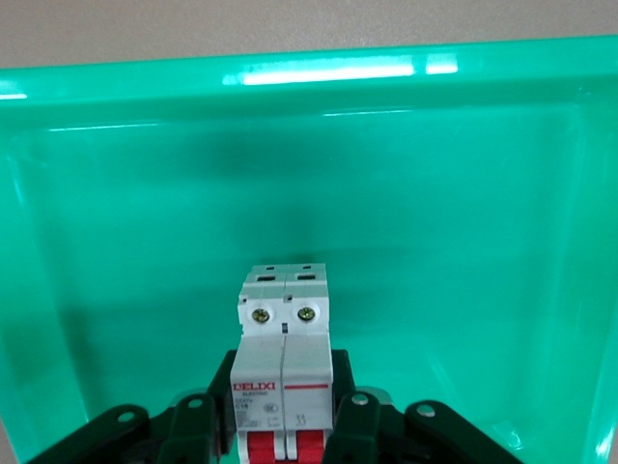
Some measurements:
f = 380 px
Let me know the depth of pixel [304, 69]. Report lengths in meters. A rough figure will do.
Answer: Pixel [304, 69] sits about 0.15 m away.
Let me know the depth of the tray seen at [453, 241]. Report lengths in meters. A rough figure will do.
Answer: The tray seen at [453, 241] sits about 0.20 m away.
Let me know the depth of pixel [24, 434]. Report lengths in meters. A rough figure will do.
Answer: Pixel [24, 434] sits about 0.21 m away.
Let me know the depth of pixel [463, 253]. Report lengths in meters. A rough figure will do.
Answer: Pixel [463, 253] sits about 0.20 m away.
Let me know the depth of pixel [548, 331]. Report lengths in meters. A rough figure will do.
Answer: Pixel [548, 331] sits about 0.21 m away.
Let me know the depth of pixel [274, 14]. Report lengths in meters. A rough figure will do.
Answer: Pixel [274, 14] sits about 0.17 m away.
